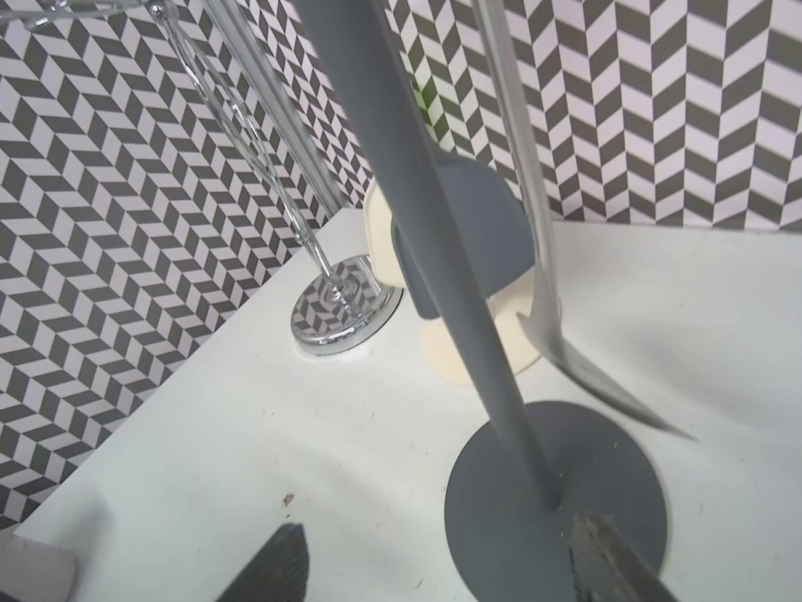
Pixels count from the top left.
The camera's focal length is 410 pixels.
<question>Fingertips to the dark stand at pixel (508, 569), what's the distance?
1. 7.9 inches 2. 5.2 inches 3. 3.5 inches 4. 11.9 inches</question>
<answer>1</answer>
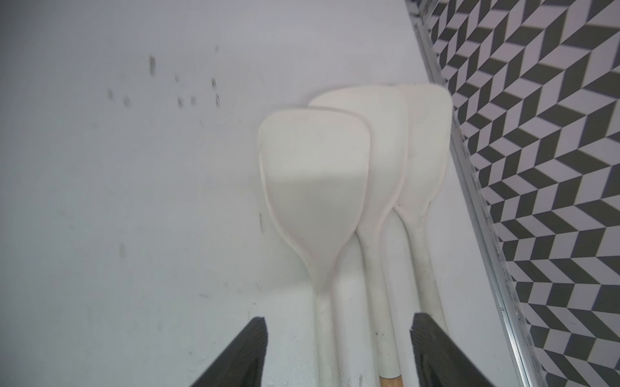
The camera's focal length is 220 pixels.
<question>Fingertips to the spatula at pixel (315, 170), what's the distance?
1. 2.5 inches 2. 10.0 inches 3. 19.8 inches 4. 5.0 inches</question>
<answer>4</answer>
